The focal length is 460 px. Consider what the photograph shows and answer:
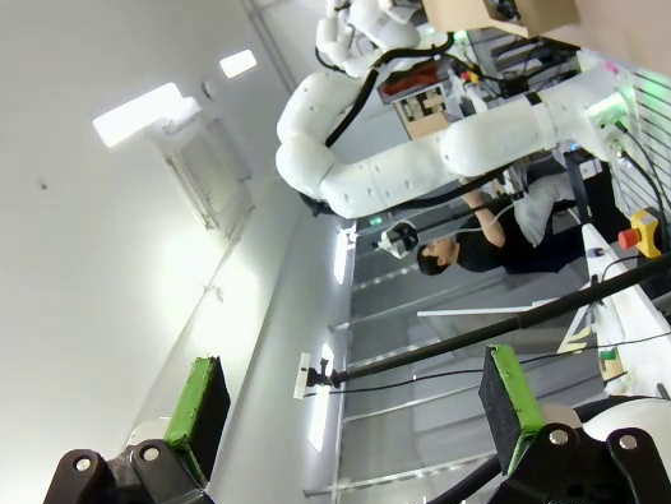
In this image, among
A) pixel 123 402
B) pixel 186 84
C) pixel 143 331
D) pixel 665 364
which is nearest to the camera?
pixel 665 364

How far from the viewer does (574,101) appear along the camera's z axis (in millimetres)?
781

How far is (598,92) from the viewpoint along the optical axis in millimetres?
760

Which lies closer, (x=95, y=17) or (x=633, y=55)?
(x=633, y=55)

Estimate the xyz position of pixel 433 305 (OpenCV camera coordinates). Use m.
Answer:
(0.930, 0.511, 4.351)

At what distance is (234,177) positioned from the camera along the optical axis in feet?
12.20

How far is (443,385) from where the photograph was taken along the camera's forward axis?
359.0cm

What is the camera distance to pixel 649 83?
628mm

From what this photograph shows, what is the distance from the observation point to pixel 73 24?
2404 millimetres

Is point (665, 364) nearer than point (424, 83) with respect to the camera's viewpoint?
Yes

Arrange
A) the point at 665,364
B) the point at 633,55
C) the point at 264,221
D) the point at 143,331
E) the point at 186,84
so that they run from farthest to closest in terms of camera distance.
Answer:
the point at 264,221 > the point at 186,84 > the point at 143,331 > the point at 665,364 > the point at 633,55

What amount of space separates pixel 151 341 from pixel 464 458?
7.132 ft

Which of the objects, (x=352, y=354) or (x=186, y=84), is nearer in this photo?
(x=186, y=84)

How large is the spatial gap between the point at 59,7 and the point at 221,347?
2.45 meters

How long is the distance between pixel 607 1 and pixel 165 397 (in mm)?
2381

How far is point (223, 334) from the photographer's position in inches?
112.37

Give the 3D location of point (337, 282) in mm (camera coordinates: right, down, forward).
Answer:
(20, 311, 4711)

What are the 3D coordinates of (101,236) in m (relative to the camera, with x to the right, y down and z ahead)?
(-1.214, -0.077, 2.206)

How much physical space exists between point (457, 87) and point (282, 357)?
230.4 centimetres

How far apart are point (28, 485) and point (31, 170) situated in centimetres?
143.2

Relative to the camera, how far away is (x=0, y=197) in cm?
168.0

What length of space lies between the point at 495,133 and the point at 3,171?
2038 millimetres

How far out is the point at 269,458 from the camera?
2.73 meters
